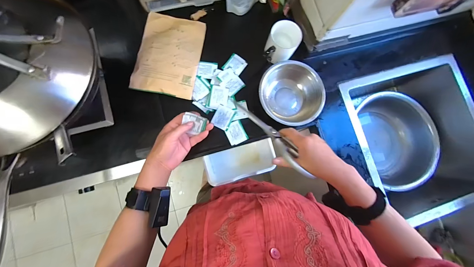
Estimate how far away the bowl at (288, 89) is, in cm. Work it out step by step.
Edge pixels: (258, 93), (325, 93)
Real span ~ 18.0 cm
Span in the image = 325 - 258 = 67 px
Focal length ~ 200 px
Distance from the camera = focal length * real span / span in the image = 200 * 18.0 / 67 = 53.7 cm
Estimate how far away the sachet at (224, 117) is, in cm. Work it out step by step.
Edge pixels: (228, 107), (217, 127)
Real span ~ 6.2 cm
Span in the image = sqrt((228 - 217)**2 + (127 - 107)**2) = 23 px
Distance from the camera = focal length * real span / span in the image = 200 * 6.2 / 23 = 53.9 cm
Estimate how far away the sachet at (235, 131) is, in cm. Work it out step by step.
Edge pixels: (231, 122), (241, 142)
Real span ~ 6.1 cm
Span in the image = sqrt((241 - 231)**2 + (142 - 122)**2) = 22 px
Distance from the camera = focal length * real span / span in the image = 200 * 6.1 / 22 = 55.5 cm
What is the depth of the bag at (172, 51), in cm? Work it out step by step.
Edge pixels: (175, 17), (158, 93)
Real span ~ 20.6 cm
Span in the image = sqrt((175 - 158)**2 + (93 - 17)**2) = 78 px
Distance from the camera = focal length * real span / span in the image = 200 * 20.6 / 78 = 52.8 cm
